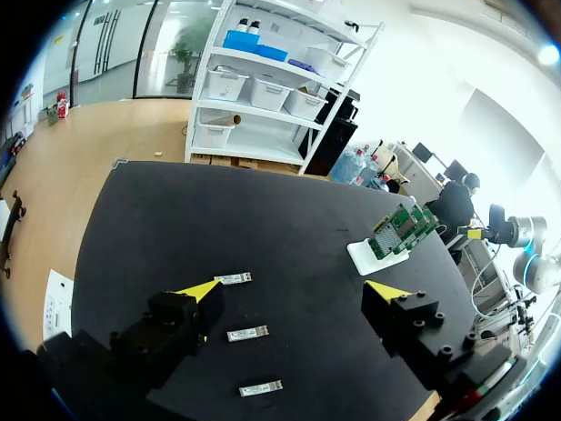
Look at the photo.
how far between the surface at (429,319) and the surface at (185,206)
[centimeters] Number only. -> 35.5
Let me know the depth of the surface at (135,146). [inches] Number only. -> 53.7
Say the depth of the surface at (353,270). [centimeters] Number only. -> 36.1
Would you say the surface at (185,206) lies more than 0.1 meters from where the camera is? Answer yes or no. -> Yes
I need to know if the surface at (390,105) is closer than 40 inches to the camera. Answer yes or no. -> No
